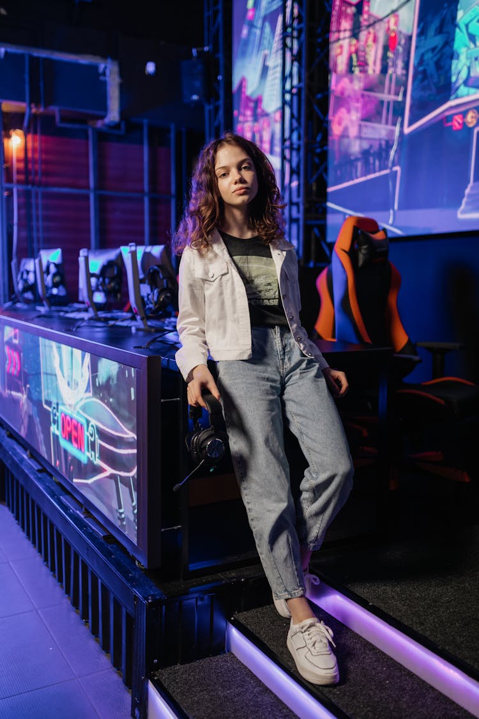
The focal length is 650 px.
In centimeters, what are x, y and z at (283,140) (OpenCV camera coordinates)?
(39, -193, 571)

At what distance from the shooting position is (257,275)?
5.95 ft

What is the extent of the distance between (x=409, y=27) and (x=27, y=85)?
14.9 feet

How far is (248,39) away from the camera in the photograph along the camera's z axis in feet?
20.4

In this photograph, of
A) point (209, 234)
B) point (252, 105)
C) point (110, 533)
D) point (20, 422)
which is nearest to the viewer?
point (209, 234)

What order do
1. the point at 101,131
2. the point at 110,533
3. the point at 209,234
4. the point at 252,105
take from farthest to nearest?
the point at 101,131 → the point at 252,105 → the point at 110,533 → the point at 209,234

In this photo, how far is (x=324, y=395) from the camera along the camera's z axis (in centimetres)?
175

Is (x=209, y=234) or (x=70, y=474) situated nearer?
(x=209, y=234)

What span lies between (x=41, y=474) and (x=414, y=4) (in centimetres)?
369

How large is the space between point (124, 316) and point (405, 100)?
2400 millimetres

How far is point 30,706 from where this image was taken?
1.87 meters

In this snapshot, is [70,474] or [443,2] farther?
[443,2]

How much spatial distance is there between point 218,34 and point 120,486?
6.22 metres

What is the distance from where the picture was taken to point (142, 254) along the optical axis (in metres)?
3.16

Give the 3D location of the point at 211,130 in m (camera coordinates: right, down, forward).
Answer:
(-0.32, -2.55, 7.20)

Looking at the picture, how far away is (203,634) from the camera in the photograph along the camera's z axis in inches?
72.3

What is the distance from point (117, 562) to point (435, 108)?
3454mm

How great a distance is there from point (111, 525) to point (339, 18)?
4504 millimetres

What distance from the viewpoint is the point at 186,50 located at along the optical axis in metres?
7.48

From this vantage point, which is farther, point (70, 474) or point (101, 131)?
point (101, 131)

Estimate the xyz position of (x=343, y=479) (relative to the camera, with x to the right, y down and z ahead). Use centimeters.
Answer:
(27, 31, 168)

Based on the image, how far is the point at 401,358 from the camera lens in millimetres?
2885

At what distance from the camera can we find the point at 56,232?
8.15m
